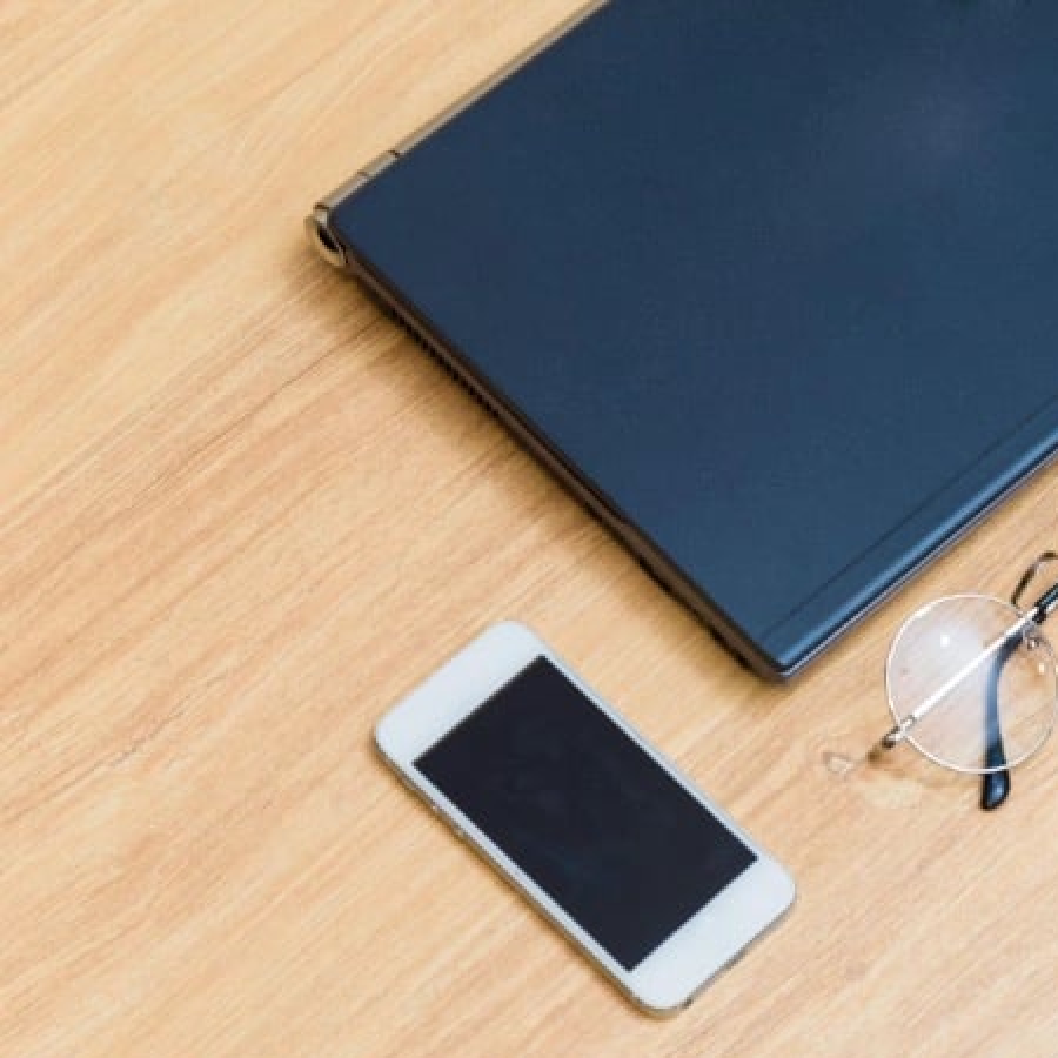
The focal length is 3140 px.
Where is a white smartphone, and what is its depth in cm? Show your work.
Position in the image: (586, 819)
Opposite edges: (431, 678), (737, 955)
Apparent size = sqrt((737 - 431)^2 + (955 - 678)^2) = 413 px
Physical size ≈ 11.4 cm
Distance = focal length * physical size / apparent size = 3140 * 11.4 / 413 = 86.7 cm
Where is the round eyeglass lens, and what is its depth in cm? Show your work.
Position in the image: (972, 682)
Opposite edges: (918, 612), (1028, 755)
Apparent size = sqrt((1028 - 918)^2 + (755 - 612)^2) = 180 px
Physical size ≈ 5.2 cm
Distance = focal length * physical size / apparent size = 3140 * 5.2 / 180 = 90.7 cm
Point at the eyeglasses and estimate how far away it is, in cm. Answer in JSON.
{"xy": [1007, 652], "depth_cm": 90.2}
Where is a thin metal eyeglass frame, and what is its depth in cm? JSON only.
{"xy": [1045, 607], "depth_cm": 90.1}
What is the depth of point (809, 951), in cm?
87.3
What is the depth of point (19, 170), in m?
0.910
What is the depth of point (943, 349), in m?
0.888
